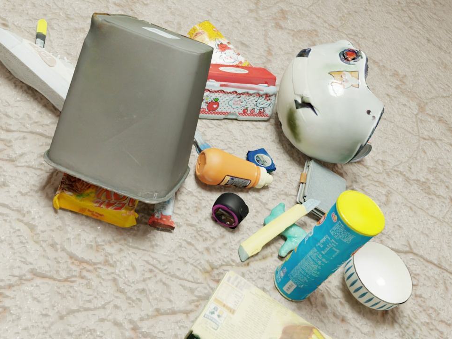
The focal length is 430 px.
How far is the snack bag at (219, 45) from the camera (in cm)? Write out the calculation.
Opposite edges: (197, 23), (238, 66)
True span ≈ 13.9 cm
Apparent span = √((238 - 197)² + (66 - 23)²) = 59 px
Depth = focal length × true span / apparent span = 430 × 13.9 / 59 = 101.3 cm
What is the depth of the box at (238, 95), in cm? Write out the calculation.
Opposite edges: (204, 92), (277, 91)
True span ≈ 15.7 cm
Apparent span = √((277 - 204)² + (92 - 91)²) = 73 px
Depth = focal length × true span / apparent span = 430 × 15.7 / 73 = 92.5 cm
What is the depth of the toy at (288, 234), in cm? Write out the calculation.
Opposite edges: (271, 209), (297, 244)
True span ≈ 7.8 cm
Apparent span = √((297 - 271)² + (244 - 209)²) = 44 px
Depth = focal length × true span / apparent span = 430 × 7.8 / 44 = 76.2 cm
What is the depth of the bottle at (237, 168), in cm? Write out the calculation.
Opposite edges: (199, 154), (271, 183)
True span ≈ 14.3 cm
Apparent span = √((271 - 199)² + (183 - 154)²) = 78 px
Depth = focal length × true span / apparent span = 430 × 14.3 / 78 = 78.8 cm
